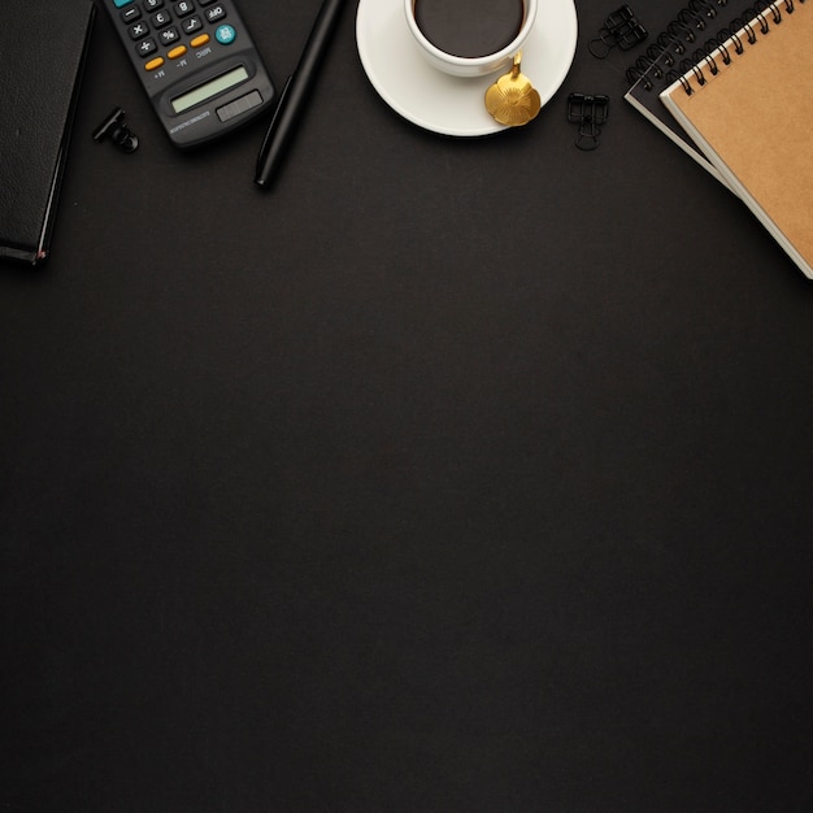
### Tell me the distance from the viewpoint to the calculator display screen at (209,90).
Approx. 74.8 cm

### Taking depth into account, what's the distance between the pen clip at (272,125) and the black binder clip at (587,117)?
Approx. 17.0 cm

### Find the depth of the black binder clip at (587,117).
Approx. 75.3 cm

### Estimate the distance from the camera to the pen clip at (272,125).
Approx. 74.9 cm

### From the camera, how far is the spot at (473,527)?
Approx. 76.4 cm

### Straight-line distance, the spot at (269,357) to the calculator display screen at (209,90)?
Approx. 14.7 cm

